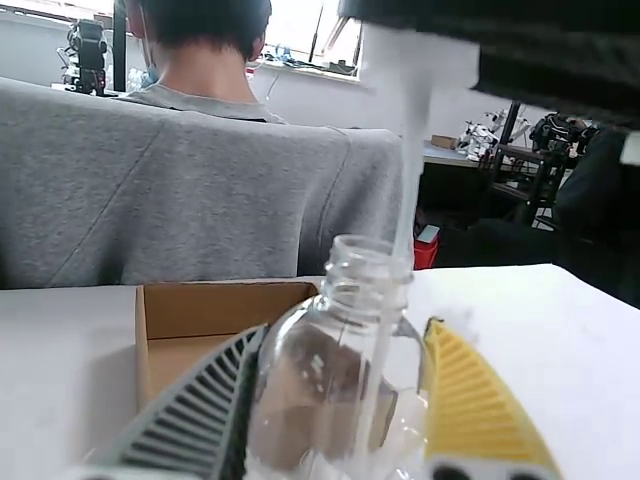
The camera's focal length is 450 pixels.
**Question:** For this image, determine the depth of point (x=499, y=283).
**Answer:** 60.6 cm

**Question:** distance from point (x=118, y=360) to point (x=451, y=172)?
**Answer:** 204.4 cm

**Question:** Estimate how far point (x=159, y=309) lies from point (x=46, y=38) in the physical scene.
**Answer:** 213.1 cm

**Question:** Is it point (x=50, y=156) or point (x=451, y=172) that's closer to the camera?
**Answer:** point (x=50, y=156)

**Question:** What's the range from the camera to point (x=159, y=309)?
**Answer:** 39.9 cm

**Question:** Let me know whether point (x=135, y=263) is farther from the camera than 24 cm. Answer yes or no.
**Answer:** yes

